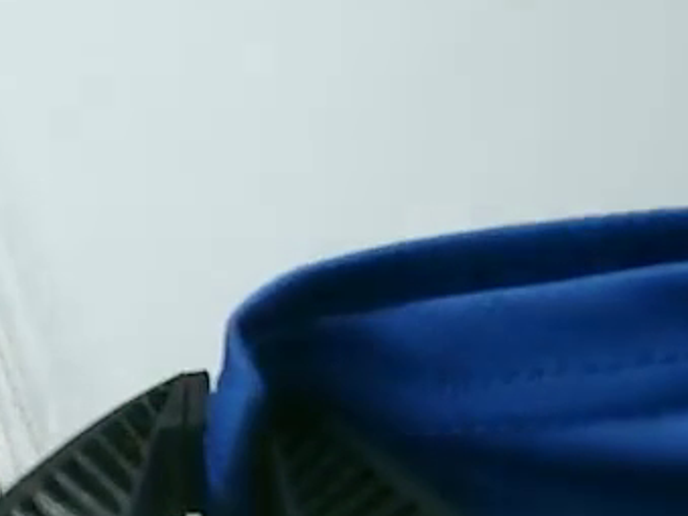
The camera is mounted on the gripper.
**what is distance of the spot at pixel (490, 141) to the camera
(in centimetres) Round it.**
It's 69 cm away.

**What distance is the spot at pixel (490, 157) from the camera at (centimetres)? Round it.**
It's 69 cm away.

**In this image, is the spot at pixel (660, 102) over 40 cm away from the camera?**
yep

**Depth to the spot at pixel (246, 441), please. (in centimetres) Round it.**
Roughly 12 cm.

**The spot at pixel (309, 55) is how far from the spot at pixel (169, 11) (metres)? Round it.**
Around 0.13 m.

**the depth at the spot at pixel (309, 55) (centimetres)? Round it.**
Roughly 72 cm from the viewpoint.

